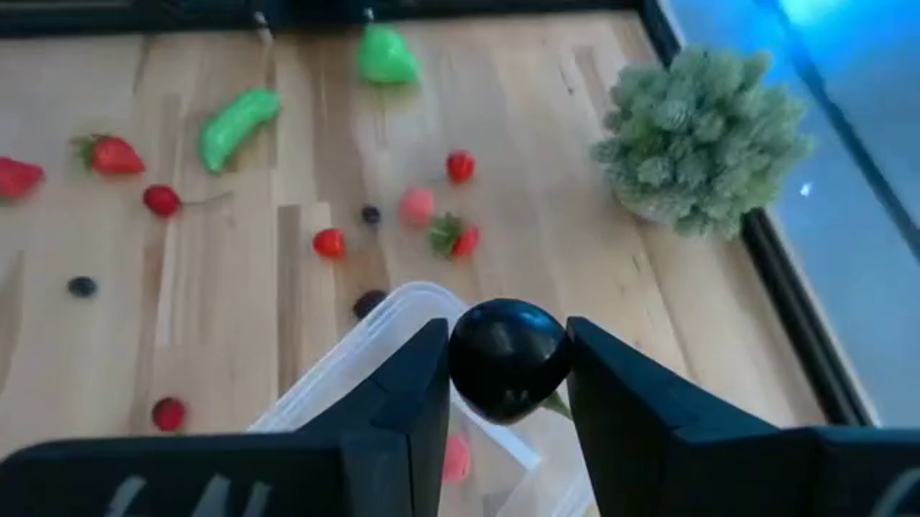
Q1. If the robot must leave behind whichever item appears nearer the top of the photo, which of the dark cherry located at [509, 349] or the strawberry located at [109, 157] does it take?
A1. the dark cherry

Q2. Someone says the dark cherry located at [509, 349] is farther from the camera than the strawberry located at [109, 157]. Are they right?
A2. no

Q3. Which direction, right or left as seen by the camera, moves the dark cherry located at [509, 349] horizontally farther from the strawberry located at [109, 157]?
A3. right

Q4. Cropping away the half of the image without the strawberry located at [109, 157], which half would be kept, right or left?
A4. left

